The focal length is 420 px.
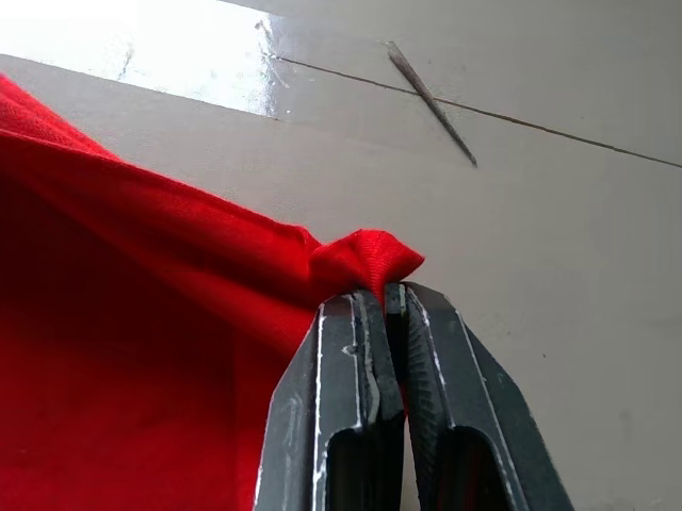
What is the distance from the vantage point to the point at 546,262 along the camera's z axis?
0.163 m

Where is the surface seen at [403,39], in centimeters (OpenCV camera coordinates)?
(2.9, -10.0, 19.5)

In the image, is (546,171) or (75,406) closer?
(75,406)

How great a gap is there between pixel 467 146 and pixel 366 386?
143mm

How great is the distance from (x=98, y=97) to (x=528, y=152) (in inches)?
7.03

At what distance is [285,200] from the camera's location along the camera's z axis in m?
0.157

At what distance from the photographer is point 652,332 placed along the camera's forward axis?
0.516 ft

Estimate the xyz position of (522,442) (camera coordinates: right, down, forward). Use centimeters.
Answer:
(2.5, 2.6, 5.7)

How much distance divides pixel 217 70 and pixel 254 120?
30 mm

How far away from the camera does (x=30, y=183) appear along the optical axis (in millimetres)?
119

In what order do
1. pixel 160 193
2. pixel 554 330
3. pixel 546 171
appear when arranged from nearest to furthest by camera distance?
1. pixel 160 193
2. pixel 554 330
3. pixel 546 171

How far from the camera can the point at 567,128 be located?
0.188 m

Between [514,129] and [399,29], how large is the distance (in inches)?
2.85

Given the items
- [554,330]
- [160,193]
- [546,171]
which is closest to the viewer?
[160,193]

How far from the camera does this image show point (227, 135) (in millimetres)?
164

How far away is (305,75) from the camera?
181mm

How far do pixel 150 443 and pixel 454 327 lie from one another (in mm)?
96

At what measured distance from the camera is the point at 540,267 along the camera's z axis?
161 millimetres

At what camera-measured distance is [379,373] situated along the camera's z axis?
65 millimetres

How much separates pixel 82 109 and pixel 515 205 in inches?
6.89

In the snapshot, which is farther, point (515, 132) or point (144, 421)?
point (515, 132)

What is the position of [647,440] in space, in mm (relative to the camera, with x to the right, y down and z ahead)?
(105, 64, 141)
